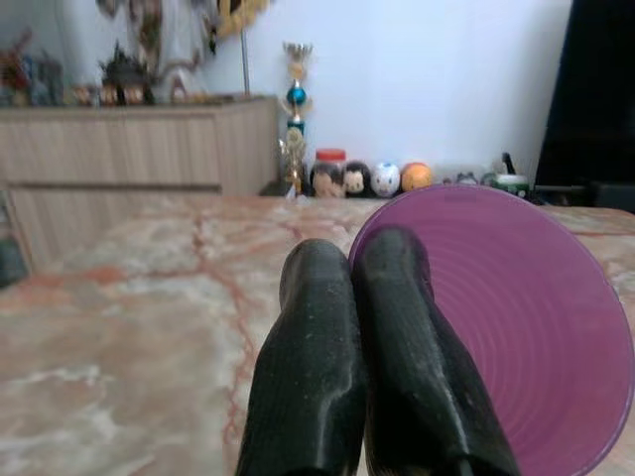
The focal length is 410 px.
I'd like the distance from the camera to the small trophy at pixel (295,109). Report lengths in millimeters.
1430 mm.

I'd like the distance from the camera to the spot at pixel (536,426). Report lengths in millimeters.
106 mm.

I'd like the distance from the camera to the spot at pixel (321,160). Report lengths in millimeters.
1350 mm.

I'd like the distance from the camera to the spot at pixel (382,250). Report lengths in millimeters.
92 mm.

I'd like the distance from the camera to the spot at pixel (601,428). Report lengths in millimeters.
93 mm.

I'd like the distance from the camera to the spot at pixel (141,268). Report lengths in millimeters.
509 mm.

